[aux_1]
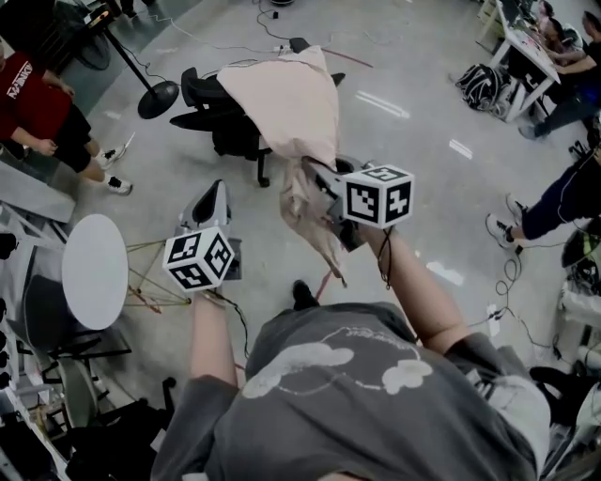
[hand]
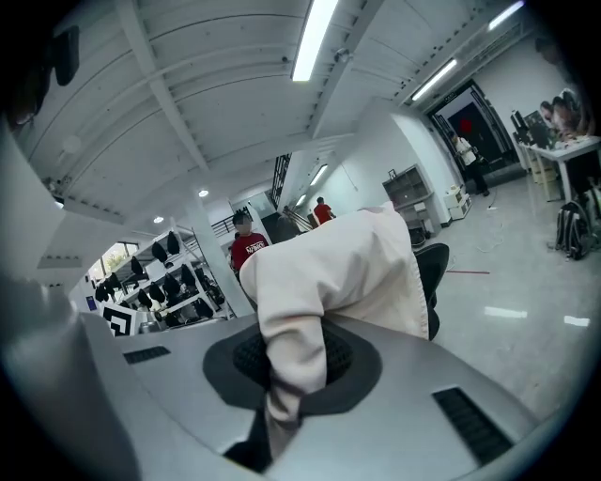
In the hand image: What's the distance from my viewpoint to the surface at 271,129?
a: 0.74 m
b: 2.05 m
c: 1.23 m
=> b
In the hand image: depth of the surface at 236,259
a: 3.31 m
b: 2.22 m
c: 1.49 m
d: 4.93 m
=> c
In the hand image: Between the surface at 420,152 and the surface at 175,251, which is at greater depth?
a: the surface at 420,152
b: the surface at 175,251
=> a
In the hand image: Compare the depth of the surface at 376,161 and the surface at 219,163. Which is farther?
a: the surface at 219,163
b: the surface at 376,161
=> b
